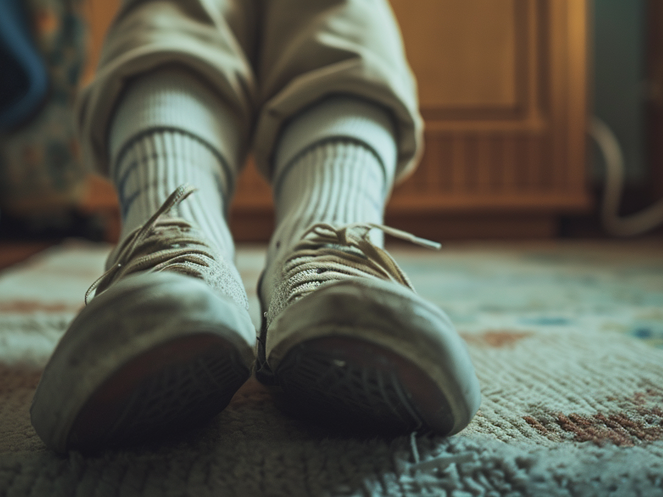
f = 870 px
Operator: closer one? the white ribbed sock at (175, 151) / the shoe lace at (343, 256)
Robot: The shoe lace
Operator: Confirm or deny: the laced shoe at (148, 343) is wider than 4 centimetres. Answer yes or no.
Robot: Yes
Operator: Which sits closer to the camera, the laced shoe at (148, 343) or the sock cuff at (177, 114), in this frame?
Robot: The laced shoe
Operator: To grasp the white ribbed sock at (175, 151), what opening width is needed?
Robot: Around 10.0 centimetres
